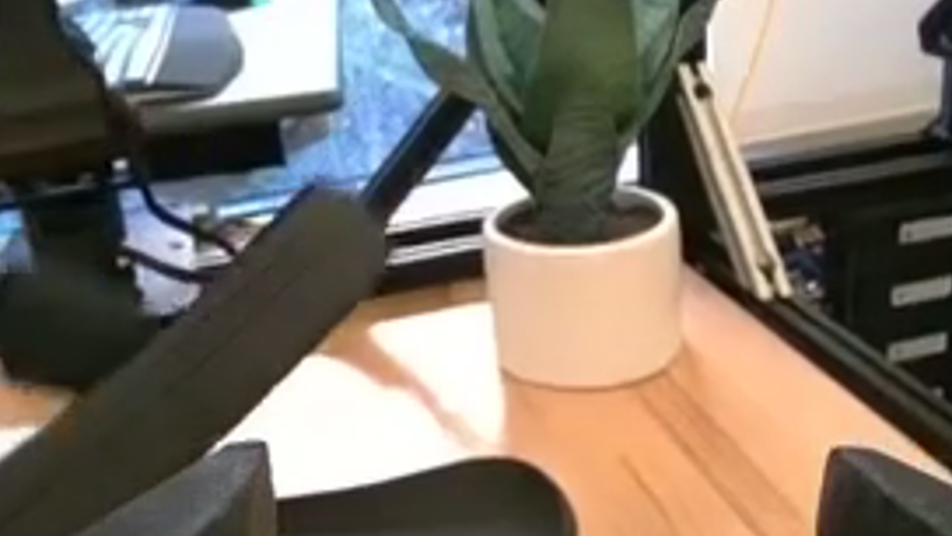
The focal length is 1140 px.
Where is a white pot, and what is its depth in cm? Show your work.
Location: (586, 303)
Opposite edges: (492, 302), (680, 279)
Span in the image = sqrt((680 - 492)^2 + (302 - 279)^2) = 189 px
True span: about 9.2 cm
Depth = focal length * true span / span in the image = 1140 * 9.2 / 189 = 55.5 cm
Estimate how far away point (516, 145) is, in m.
0.544
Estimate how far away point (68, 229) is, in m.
0.642
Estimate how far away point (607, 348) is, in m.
0.547
